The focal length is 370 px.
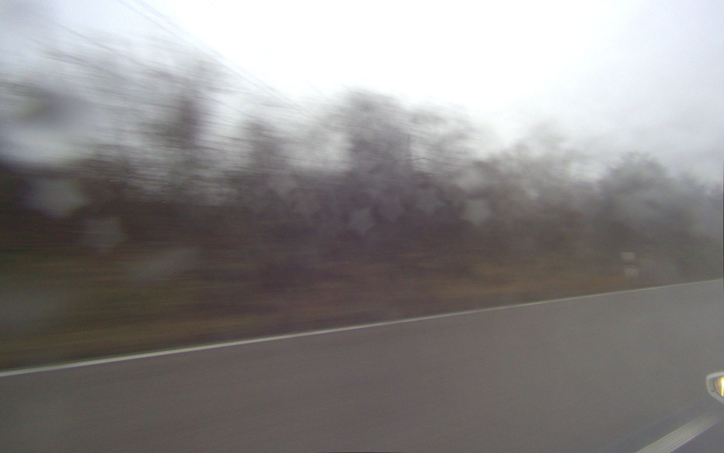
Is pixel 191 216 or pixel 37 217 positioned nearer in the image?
pixel 37 217

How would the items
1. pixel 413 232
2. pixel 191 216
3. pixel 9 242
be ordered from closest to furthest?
pixel 9 242, pixel 191 216, pixel 413 232

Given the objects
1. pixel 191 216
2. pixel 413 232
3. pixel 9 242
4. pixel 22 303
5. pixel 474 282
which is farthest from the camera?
pixel 413 232

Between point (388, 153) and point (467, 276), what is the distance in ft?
15.0

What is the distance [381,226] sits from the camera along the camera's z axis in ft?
38.9

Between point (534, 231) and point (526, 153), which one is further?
point (526, 153)

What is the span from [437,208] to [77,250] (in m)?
10.7

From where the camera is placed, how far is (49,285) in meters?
6.76

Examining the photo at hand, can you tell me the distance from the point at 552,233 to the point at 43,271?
16.3m

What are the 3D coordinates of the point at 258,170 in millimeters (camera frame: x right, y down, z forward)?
(-2915, -1559, 10155)

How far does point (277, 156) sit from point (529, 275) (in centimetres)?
919

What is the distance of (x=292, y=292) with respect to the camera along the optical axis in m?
8.54

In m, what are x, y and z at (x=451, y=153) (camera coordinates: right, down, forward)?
(3.13, -2.59, 13.30)

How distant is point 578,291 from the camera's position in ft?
31.4

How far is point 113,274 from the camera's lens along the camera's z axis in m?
7.34

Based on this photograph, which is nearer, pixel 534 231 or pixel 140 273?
pixel 140 273

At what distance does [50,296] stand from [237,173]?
16.4 ft

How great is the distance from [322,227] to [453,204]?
18.4 ft

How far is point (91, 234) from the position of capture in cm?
788

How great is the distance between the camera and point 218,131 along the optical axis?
32.6 feet

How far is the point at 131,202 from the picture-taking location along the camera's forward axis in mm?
8365

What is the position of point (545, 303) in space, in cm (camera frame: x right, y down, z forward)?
(395, 156, 814)

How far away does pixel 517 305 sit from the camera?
790 centimetres
